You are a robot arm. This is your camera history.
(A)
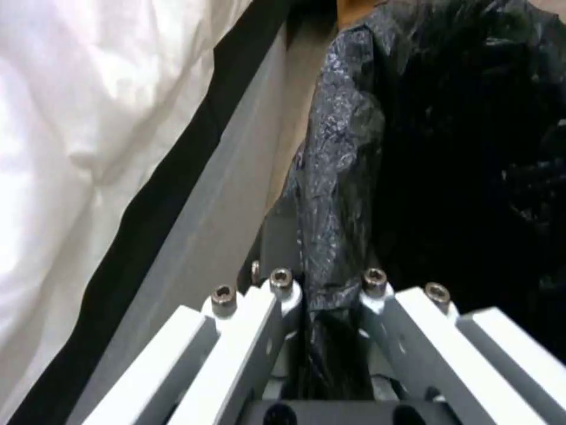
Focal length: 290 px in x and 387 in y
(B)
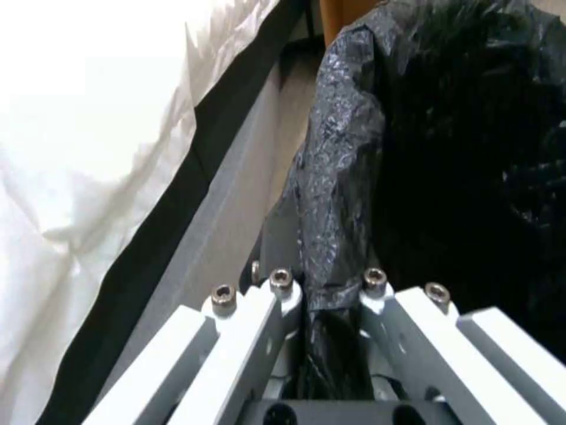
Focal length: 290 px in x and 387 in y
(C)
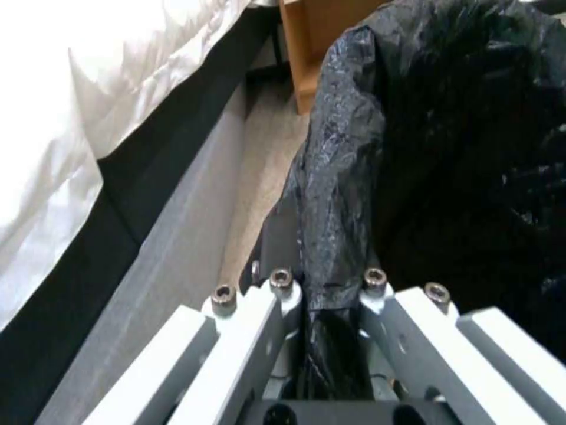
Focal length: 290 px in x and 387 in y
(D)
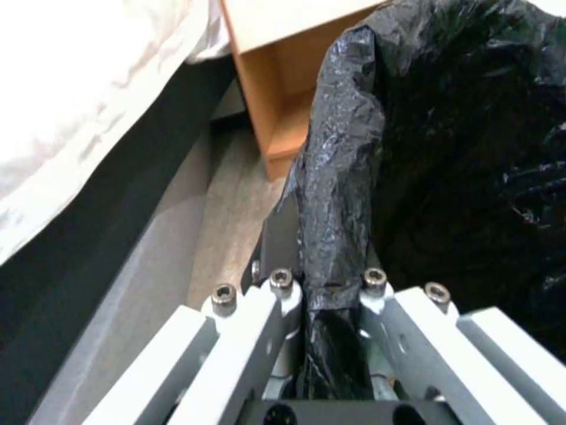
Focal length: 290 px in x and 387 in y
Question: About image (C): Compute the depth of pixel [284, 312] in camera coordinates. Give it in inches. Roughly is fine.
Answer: I'd say 4 inches.

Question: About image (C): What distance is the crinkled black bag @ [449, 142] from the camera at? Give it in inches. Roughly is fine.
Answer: I'd estimate 7 inches.

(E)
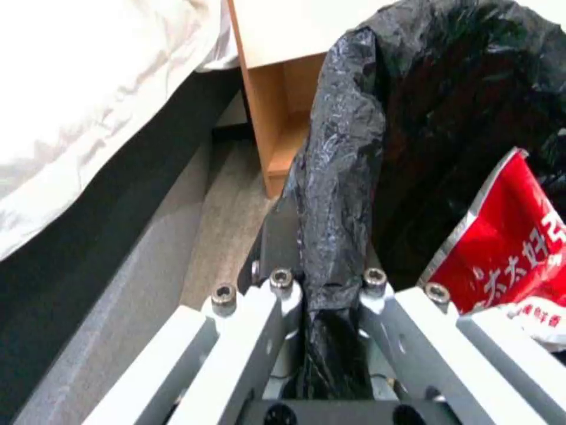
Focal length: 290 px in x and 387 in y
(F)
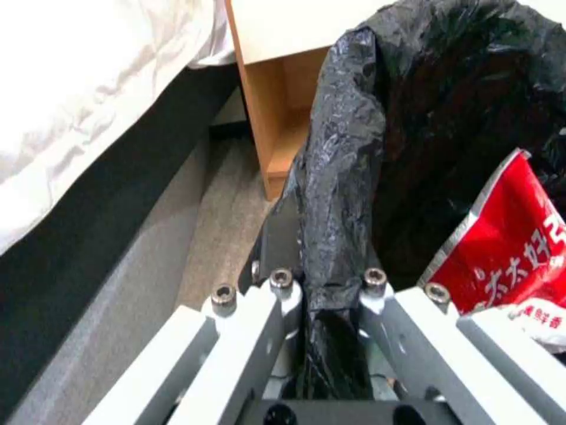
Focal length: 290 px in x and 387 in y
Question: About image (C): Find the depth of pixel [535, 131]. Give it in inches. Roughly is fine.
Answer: Around 6 inches.

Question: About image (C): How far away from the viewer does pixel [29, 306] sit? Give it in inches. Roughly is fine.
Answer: Roughly 11 inches.

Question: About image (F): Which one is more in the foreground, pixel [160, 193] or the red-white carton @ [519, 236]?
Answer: I'd say the red-white carton @ [519, 236].

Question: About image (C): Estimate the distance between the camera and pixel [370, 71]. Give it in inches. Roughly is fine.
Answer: Maybe 5 inches.

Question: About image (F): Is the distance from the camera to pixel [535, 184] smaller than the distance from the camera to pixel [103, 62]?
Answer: Yes

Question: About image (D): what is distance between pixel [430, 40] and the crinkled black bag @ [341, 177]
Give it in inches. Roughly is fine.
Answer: About 3 inches apart.

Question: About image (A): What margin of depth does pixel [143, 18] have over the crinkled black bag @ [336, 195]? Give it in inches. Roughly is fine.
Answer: The gap is 7 inches.

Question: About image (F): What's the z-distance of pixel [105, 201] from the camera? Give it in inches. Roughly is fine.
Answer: 15 inches from the camera.

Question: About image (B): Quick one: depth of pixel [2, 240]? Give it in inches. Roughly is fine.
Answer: Pixel [2, 240] sits about 8 inches away.

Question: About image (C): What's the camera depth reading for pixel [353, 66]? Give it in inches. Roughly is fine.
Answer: Estimated at 5 inches.

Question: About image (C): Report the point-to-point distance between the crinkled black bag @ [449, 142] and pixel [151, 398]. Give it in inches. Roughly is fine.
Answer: 7 inches

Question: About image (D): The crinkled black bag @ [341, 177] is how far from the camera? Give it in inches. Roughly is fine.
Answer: Roughly 4 inches from the viewpoint.

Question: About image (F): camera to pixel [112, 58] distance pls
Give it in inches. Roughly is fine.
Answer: 13 inches, roughly.

